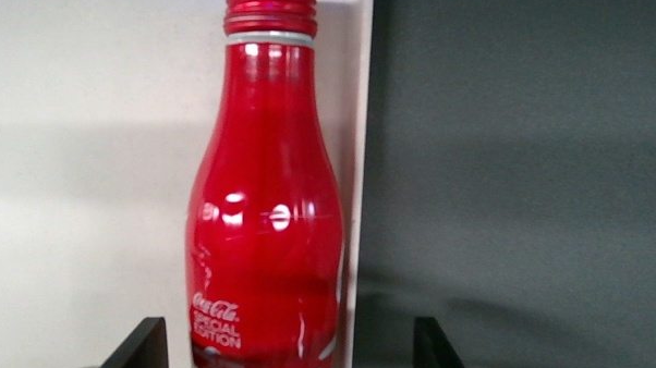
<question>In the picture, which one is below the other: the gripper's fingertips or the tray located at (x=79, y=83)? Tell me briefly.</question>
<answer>The gripper's fingertips appear below the tray located at (x=79, y=83) in the picture.</answer>
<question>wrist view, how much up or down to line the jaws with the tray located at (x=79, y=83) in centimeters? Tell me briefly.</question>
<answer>You need 9.2 cm up.</answer>
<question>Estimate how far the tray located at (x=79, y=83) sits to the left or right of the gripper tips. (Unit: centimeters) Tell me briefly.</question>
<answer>Roughly 9.3 cm to the left for the tray located at (x=79, y=83).</answer>
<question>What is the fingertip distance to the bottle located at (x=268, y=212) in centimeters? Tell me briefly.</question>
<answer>The gap is 5.3 cm.</answer>
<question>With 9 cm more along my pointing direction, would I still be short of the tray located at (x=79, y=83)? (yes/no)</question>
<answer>No</answer>
